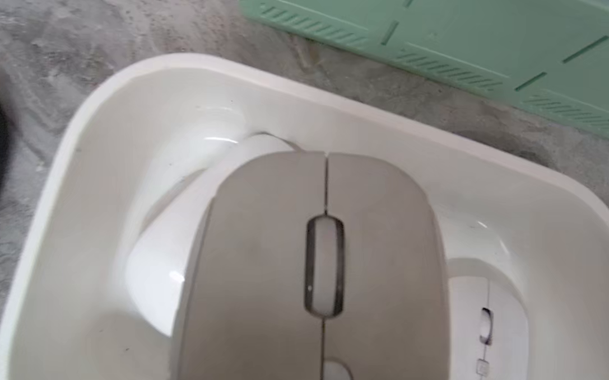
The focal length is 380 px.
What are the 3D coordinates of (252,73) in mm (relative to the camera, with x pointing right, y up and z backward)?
(-21, 44, -157)

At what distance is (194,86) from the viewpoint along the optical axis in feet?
0.535

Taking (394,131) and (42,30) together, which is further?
(42,30)

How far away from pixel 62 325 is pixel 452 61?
0.738 ft

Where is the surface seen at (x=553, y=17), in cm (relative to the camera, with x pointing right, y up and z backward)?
(10.6, 6.8, -16.0)

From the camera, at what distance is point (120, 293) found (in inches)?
7.61

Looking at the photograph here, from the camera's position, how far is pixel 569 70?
0.618 feet

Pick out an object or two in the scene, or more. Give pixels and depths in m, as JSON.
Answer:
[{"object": "storage box", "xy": [40, 278], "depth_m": 0.146}, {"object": "grey mouse", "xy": [312, 289], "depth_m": 0.074}]

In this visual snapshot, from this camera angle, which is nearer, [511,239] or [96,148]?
[96,148]

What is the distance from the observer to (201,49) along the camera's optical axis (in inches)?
8.89

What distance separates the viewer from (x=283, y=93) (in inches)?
6.20

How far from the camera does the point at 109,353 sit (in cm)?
18.3

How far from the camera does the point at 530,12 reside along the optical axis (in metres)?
0.161

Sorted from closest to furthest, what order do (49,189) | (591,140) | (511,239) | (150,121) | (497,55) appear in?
(49,189) < (150,121) < (497,55) < (511,239) < (591,140)

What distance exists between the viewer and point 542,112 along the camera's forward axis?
0.231 metres

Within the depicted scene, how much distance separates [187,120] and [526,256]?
0.201 m

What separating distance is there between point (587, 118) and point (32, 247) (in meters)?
0.289

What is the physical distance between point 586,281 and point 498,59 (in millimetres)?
111
